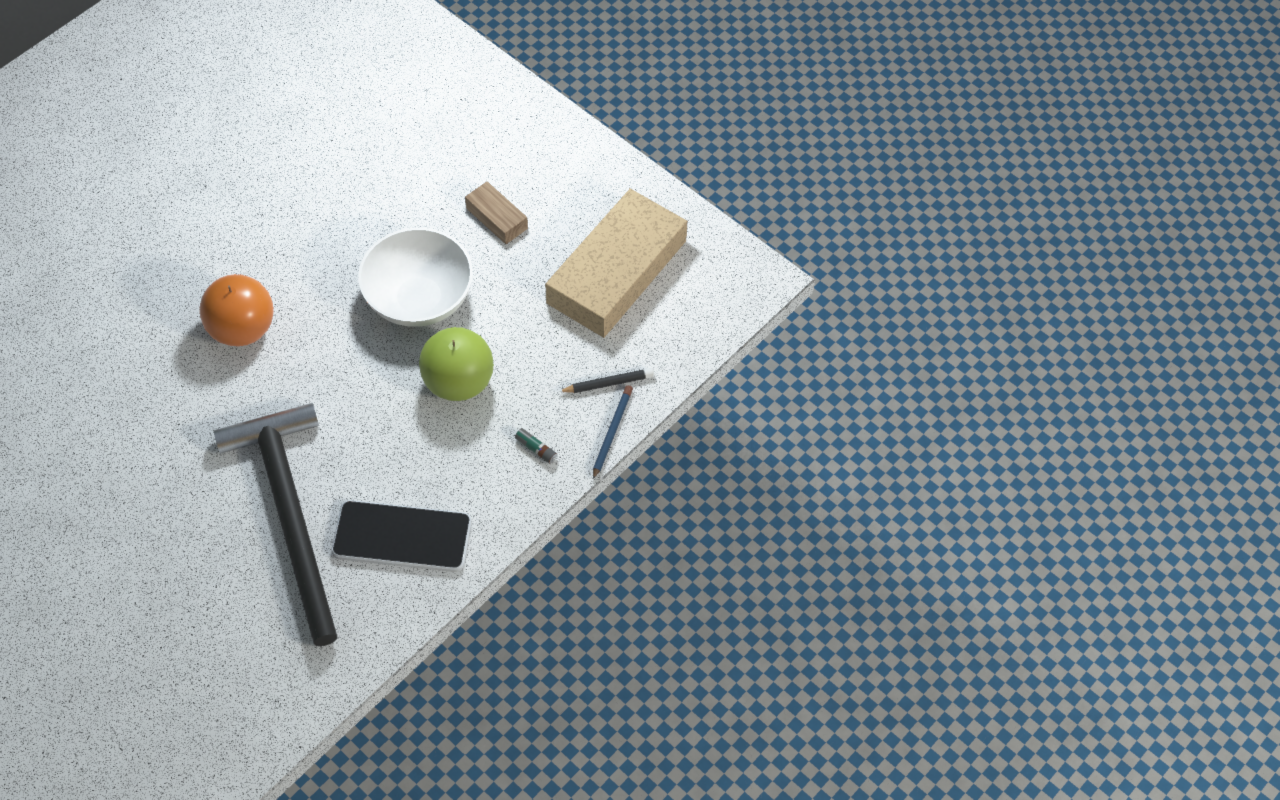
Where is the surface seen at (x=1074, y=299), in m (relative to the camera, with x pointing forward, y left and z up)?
(2.854, -0.701, 0.162)

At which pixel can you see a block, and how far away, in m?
(496, 212), 2.071 m

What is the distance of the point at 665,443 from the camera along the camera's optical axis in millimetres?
2703

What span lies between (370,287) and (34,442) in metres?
0.403

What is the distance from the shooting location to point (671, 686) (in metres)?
2.501

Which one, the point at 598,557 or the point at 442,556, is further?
the point at 598,557

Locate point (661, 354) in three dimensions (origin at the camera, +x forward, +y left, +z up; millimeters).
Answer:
(2003, -24, 52)

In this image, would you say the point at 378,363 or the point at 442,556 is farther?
the point at 378,363

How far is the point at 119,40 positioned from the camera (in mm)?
2226

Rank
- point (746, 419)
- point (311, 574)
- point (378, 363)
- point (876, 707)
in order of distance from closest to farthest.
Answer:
point (311, 574) → point (378, 363) → point (876, 707) → point (746, 419)

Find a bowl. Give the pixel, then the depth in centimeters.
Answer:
(415,276), 204.6 centimeters

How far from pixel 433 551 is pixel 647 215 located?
47.6cm

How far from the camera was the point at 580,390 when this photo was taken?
1.968 meters

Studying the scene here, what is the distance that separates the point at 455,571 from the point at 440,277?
0.375 meters

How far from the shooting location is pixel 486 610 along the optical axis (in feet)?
8.383

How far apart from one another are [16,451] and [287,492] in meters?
0.311

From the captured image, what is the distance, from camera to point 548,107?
2.184 metres

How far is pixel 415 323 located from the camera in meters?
1.969

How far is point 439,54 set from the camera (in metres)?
2.225
